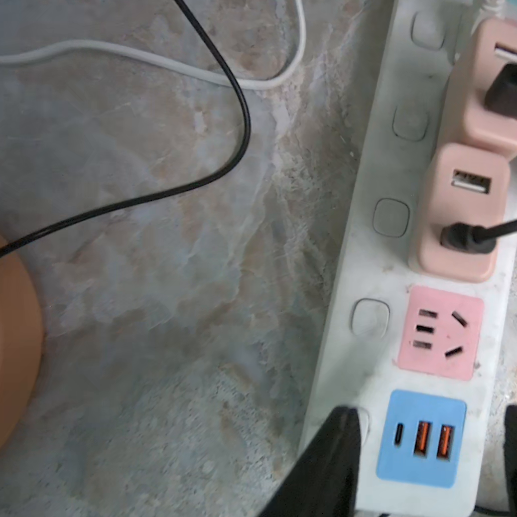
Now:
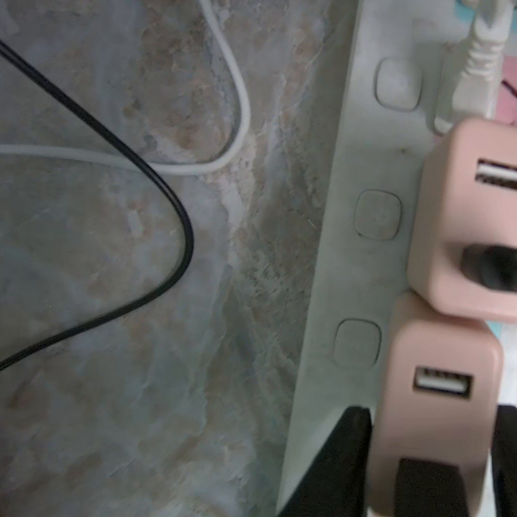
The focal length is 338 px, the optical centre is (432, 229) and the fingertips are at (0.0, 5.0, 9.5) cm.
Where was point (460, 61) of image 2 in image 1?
[477, 5]
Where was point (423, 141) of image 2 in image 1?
[445, 70]
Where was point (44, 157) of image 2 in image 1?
[134, 59]
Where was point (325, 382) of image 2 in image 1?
[365, 245]
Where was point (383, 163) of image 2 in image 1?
[415, 84]
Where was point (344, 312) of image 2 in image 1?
[381, 192]
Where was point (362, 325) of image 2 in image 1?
[395, 203]
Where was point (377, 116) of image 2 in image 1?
[412, 50]
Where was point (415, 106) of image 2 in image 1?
[440, 46]
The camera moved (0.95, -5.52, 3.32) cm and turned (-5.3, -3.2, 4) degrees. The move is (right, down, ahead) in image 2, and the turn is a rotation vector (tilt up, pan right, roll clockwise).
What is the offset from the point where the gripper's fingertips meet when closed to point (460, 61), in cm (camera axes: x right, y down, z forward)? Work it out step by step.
Same point in image 1: (477, 5)
Lens distortion: small, but non-square pixels can throw off triangulation
Depth by eye ≈ 10.5 cm
Right of the camera ≈ 0.9 cm
Down from the camera ≈ -4.9 cm
From the fingertips = (right, down, depth) - fingertips = (0.9, -4.9, 10.5) - (0.0, 5.0, 9.5) = (0.9, -9.9, 1.0) cm
Between the fingers? no
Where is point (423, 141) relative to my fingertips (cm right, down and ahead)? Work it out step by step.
Same point in image 1: (445, 70)
Lens distortion: small
With the camera's turn undone = (445, 70) rotated by (5.3, 3.2, -4) degrees = (452, 28)
Disparity in y = 28 - 141 = -113 px
Pixels from centre = 28 - 229 = -201 px
Depth = (focal length · move down - pixels from centre · move ahead) / disparity = (338 · (-5.52) - (-201) · 3.32) / (-113) = (-1865.76 - (-667.32)) / (-113) = -1198.44 / (-113) = 10.6 cm
Right of the camera ≈ -0.3 cm
Down from the camera ≈ -2.6 cm
From the fingertips = (right, down, depth) - fingertips = (-0.3, -2.6, 10.6) - (0.0, 5.0, 9.5) = (-0.3, -7.6, 1.1) cm
Between the fingers? no
